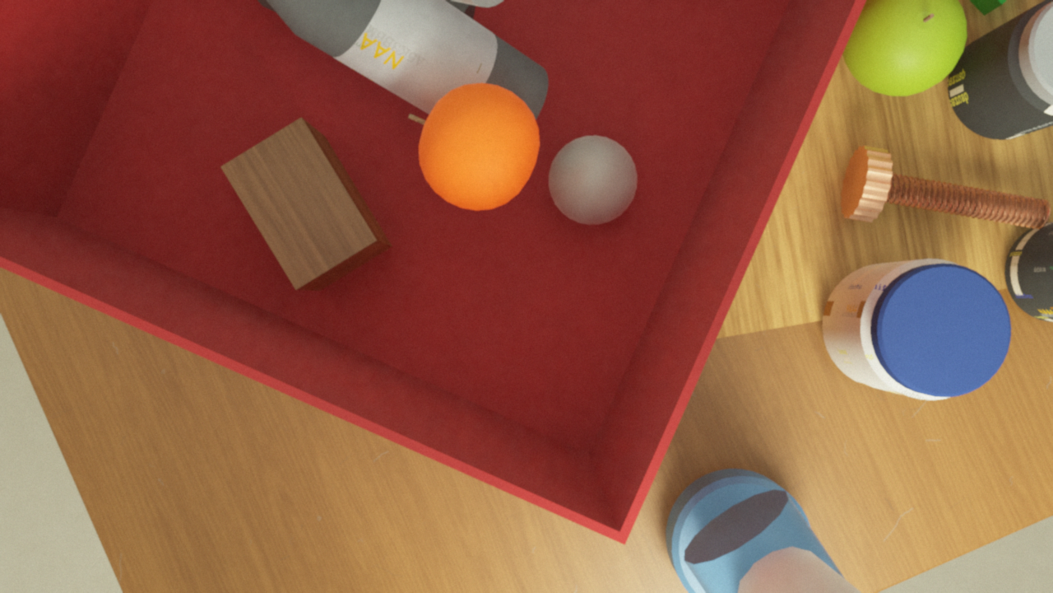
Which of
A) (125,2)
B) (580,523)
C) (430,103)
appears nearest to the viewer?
(580,523)

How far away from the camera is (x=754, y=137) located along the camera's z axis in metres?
0.539

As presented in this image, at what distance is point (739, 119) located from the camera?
24.84 inches

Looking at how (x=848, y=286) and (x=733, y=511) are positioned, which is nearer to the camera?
(x=733, y=511)

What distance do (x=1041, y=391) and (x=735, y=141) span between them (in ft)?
0.897

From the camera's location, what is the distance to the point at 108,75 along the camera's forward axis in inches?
24.86

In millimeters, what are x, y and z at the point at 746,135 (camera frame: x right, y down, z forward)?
(131, -96, 572)

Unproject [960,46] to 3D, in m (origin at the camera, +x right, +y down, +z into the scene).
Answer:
(0.267, -0.154, 0.591)

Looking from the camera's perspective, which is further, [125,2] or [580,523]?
[125,2]

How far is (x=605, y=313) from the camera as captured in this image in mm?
646

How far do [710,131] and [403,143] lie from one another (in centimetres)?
20.7

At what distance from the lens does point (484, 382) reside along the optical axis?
2.118 ft

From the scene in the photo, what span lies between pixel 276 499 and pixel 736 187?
14.42 inches

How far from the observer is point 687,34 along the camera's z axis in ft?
2.119

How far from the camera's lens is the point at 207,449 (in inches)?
25.53

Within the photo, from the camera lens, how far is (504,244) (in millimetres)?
646

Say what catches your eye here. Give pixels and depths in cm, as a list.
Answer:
- bolt [883,186]: 60.0 cm
- ball [592,179]: 59.0 cm

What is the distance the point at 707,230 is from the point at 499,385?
18.0cm
